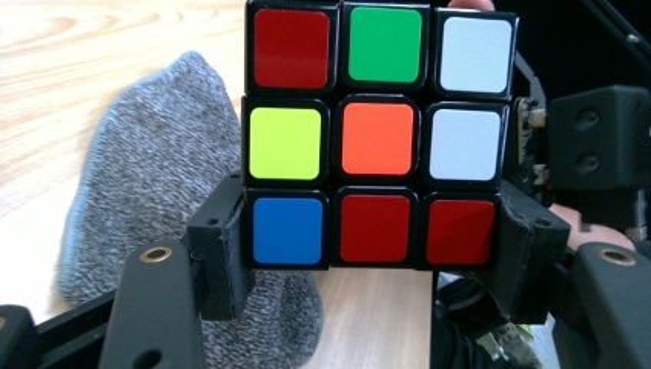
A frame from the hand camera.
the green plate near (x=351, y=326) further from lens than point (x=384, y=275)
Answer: This photo doesn't show any green plate.
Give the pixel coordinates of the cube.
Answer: (x=375, y=134)
